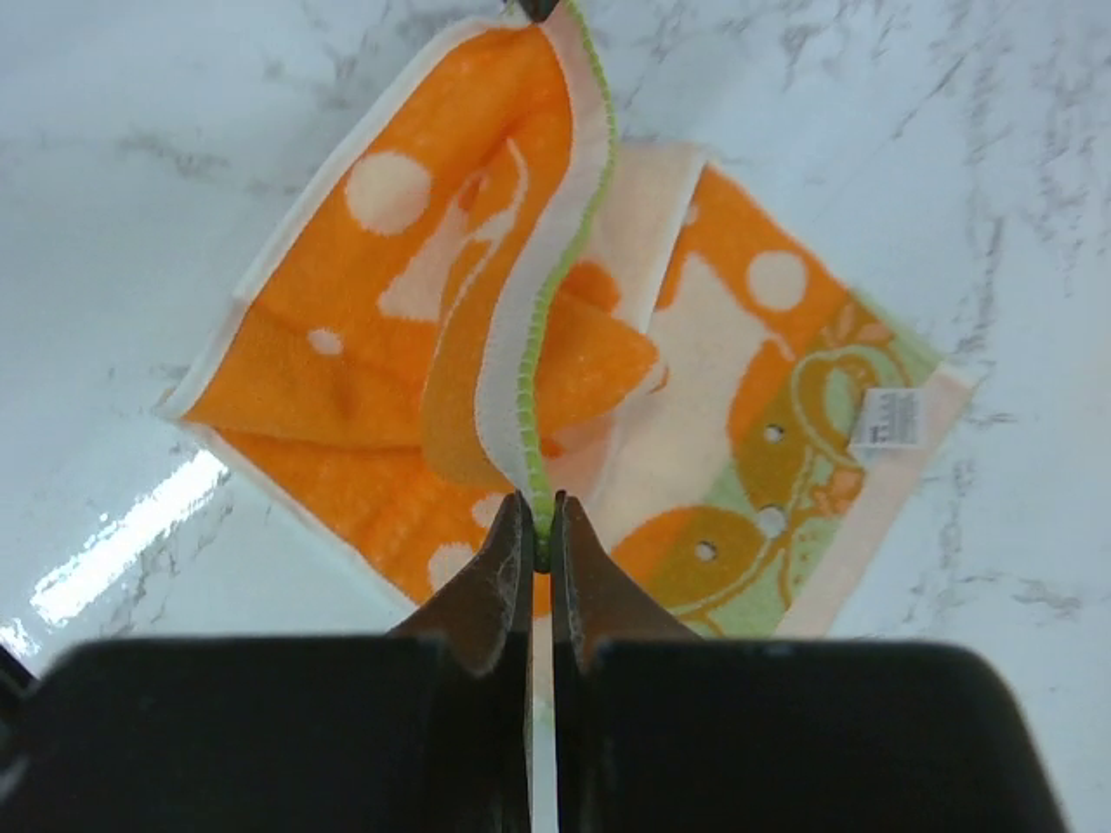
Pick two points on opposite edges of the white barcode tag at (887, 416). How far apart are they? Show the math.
True size ≈ 2.7 cm
Edge pixels: (887, 389), (887, 446)
Size in pixels = 446 − 389 = 57 px
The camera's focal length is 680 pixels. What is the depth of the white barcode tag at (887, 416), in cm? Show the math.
Distance from the camera = focal length × true size / size in pixels = 680 × 2.7 / 57 = 32.2 cm
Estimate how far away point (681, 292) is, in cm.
29.9
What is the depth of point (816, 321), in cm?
31.3
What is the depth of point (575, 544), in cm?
11.3
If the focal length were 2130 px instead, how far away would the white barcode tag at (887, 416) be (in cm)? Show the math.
Distance from the camera = focal length × true size / size in pixels = 2130 × 2.7 / 57 = 100.9 cm
